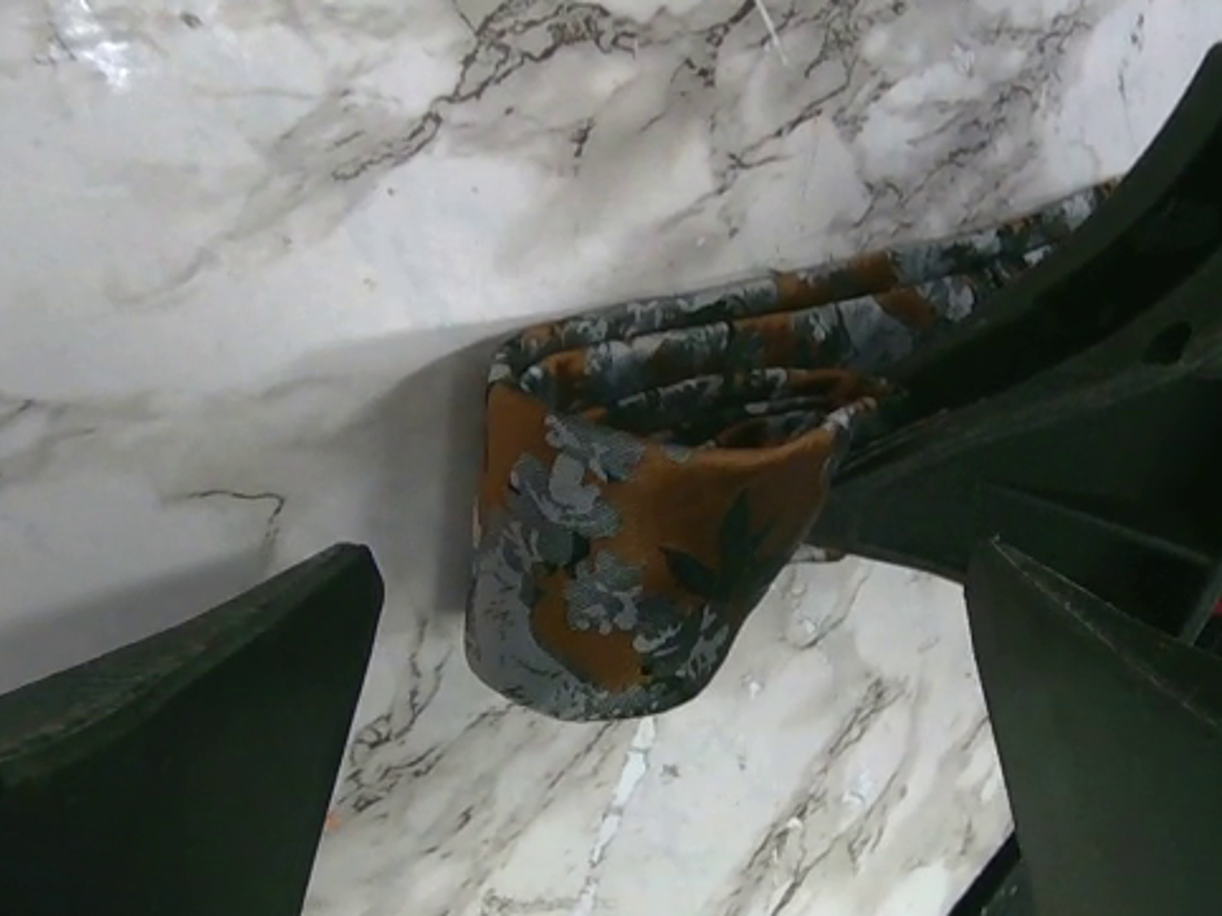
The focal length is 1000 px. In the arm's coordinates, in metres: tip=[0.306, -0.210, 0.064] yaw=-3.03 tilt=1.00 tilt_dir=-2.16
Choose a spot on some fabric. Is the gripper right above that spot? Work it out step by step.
Fabric: pixel (689, 479)
Spot straight below the gripper: (653, 562)
Gap right in the image ≈ 0.004 m
Gap up in the image ≈ 0.013 m
Image right, in the arm's axes = (cos(yaw), sin(yaw)) = (cos(-3.03), sin(-3.03)) = (-0.994, -0.111)
Image up, in the arm's axes = (-sin(yaw), cos(yaw)) = (0.111, -0.994)
Move = gap right × image right + gap up × image up = 0.004 × (-0.994, -0.111) + 0.013 × (0.111, -0.994) = (-0.003, -0.013) m
Target = tip + move = (0.306, -0.210) + (-0.003, -0.013) = (0.303, -0.223) m
Length of the move = √((-0.003)² + (-0.013)²) = 0.013 m
Lined up (within 0.02 m)? 0.013 < 0.02, so yes
